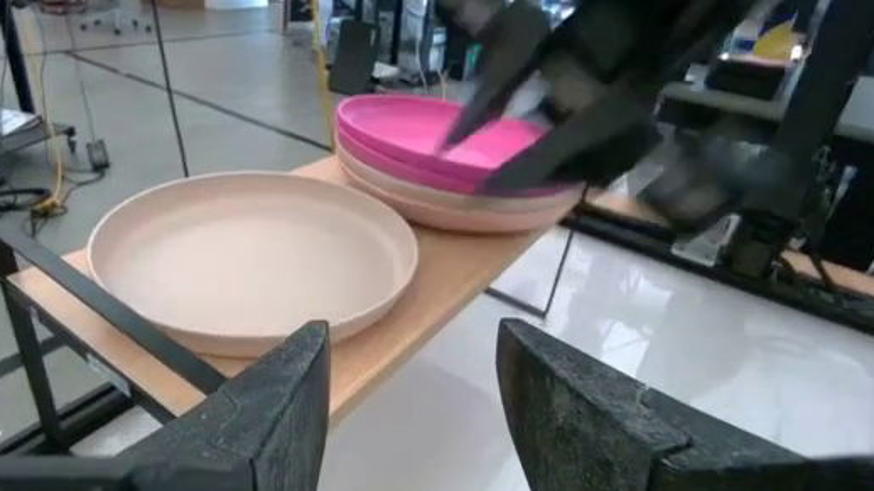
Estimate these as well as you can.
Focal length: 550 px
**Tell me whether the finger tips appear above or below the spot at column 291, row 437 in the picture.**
The finger tips appear above the spot at column 291, row 437 in the picture.

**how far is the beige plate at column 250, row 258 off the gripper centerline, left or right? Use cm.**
Best guess: 8.6 centimeters left.

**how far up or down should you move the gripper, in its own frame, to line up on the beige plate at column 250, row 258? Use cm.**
The gripper should go 6.3 centimeters down.

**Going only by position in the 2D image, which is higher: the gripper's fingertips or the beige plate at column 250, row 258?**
In the 2D image, the beige plate at column 250, row 258 appears higher than the gripper's fingertips.

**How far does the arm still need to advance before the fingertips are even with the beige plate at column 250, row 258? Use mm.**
223 millimeters along the approach axis.

